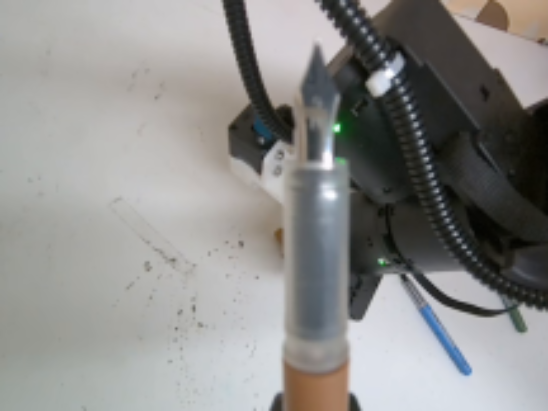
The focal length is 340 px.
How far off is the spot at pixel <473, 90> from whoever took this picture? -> 4.9 inches
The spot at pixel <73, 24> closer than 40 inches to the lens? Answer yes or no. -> Yes
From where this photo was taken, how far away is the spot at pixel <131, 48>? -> 14.8 inches
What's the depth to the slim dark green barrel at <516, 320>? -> 14.6 inches
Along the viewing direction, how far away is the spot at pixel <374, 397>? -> 11.8 inches
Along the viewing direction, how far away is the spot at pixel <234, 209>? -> 13.2 inches
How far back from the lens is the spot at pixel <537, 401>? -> 13.5 inches
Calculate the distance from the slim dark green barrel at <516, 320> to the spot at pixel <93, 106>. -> 19.8 inches
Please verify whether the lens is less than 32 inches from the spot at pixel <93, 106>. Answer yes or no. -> Yes
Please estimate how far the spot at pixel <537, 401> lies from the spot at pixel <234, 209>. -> 15.4 inches
